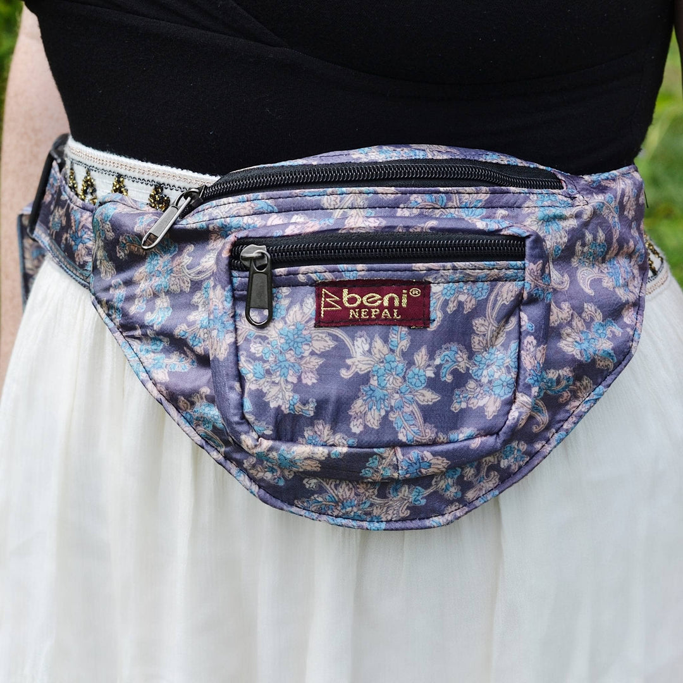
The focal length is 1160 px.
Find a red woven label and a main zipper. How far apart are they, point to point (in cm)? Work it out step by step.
Red woven label: pixel (373, 303), depth: about 56.7 cm
Main zipper: pixel (350, 179), depth: about 57.7 cm
Difference in the image plane: about 6.3 cm
Depth difference = 57.7 - 56.7 = 1.0 cm
Straight-line distance = sqrt(difference in the image plane^2 + depth difference^2) = sqrt(6.3^2 + 1.0^2) = 6.4 cm
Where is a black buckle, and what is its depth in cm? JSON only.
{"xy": [45, 178], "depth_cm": 69.8}
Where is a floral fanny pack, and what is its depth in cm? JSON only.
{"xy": [369, 317], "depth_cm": 56.7}
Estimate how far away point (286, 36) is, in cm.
59.1
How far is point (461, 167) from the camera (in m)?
0.58
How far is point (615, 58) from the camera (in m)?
0.63
